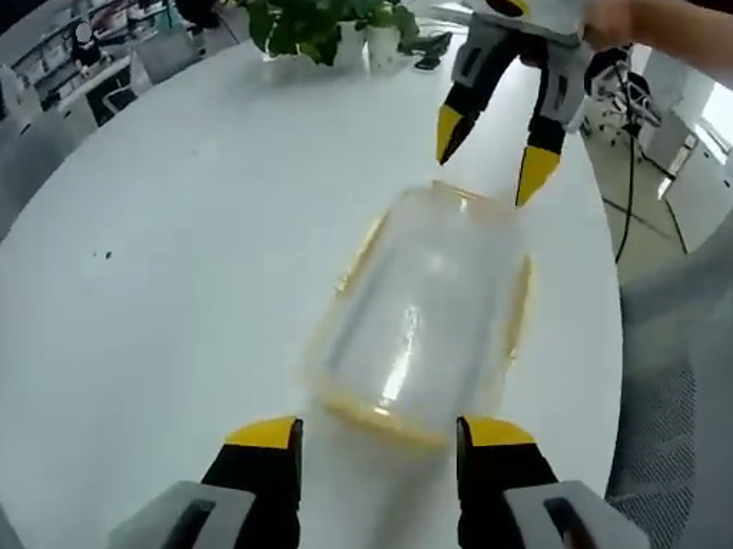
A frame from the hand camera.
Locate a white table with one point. (x=159, y=246)
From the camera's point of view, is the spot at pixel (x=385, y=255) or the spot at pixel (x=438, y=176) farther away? The spot at pixel (x=438, y=176)
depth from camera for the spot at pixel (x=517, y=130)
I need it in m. ~0.439 m
